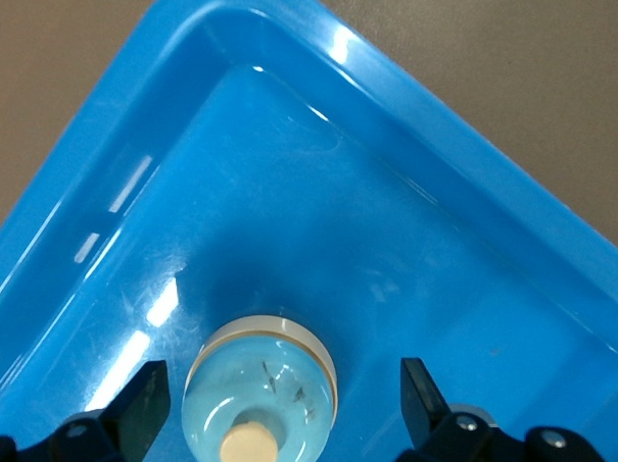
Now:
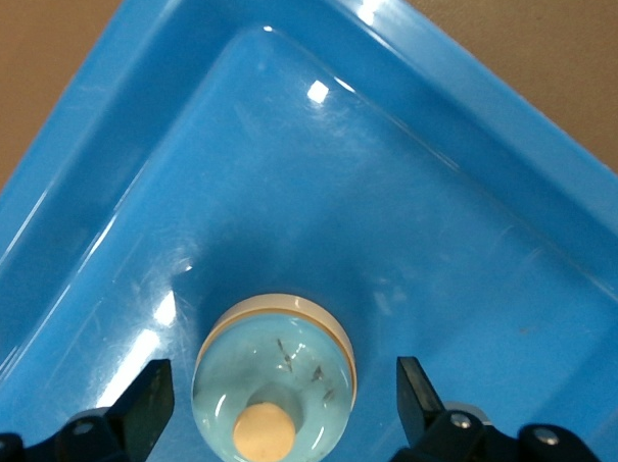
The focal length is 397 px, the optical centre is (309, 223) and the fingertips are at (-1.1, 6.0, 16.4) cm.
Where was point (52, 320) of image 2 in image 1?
[55, 329]
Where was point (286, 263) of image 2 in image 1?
[274, 285]
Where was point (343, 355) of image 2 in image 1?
[325, 375]
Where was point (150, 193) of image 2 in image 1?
[146, 217]
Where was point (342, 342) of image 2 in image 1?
[324, 362]
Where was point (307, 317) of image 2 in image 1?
[292, 339]
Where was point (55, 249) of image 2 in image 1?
[64, 258]
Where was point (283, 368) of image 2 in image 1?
[267, 389]
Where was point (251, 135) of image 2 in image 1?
[241, 167]
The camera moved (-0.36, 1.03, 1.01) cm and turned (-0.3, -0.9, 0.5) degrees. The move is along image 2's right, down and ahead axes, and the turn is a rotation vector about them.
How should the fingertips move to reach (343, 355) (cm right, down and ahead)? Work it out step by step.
In image 1: (325, 375)
Lens distortion: small
Corrected for the turn = (325, 375) rotated by (0.3, 0.9, -0.5) degrees = (333, 373)
Disparity in y = 373 - 355 = 18 px
Pixels from centre = 373 - 223 = 150 px
Depth = (focal length * move down - pixels from centre * move ahead) / disparity = (397 * 1.03 - 150 * 1.01) / 18 = (408.91 - 151.5) / 18 = 257.41 / 18 = 14.3 cm
Right of the camera = (x - centre x) * depth / focal length = (343 - 309) * 14.3 / 397 = 1.2 cm
Down from the camera = (y - centre y) * depth / focal length = (355 - 223) * 14.3 / 397 = 4.8 cm
From the fingertips = (right, down, depth) - fingertips = (1.2, 4.8, 14.3) - (-1.1, 6.0, 16.4) = (2.3, -1.2, -2.1) cm
Between the fingers? maybe
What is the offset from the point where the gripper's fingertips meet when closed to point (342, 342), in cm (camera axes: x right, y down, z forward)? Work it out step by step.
In image 1: (324, 362)
Lens distortion: small
Corrected for the turn = (324, 362) rotated by (0.3, 0.9, -0.5) degrees = (331, 360)
Disparity in y = 360 - 342 = 18 px
Pixels from centre = 360 - 223 = 137 px
Depth = (focal length * move down - pixels from centre * move ahead) / disparity = (397 * 1.03 - 137 * 1.01) / 18 = (408.91 - 138.37) / 18 = 270.54 / 18 = 15.0 cm
Right of the camera = (x - centre x) * depth / focal length = (342 - 309) * 15.0 / 397 = 1.2 cm
Down from the camera = (y - centre y) * depth / focal length = (342 - 223) * 15.0 / 397 = 4.5 cm
From the fingertips = (right, down, depth) - fingertips = (1.2, 4.5, 15.0) - (-1.1, 6.0, 16.4) = (2.3, -1.5, -1.4) cm
Between the fingers? maybe
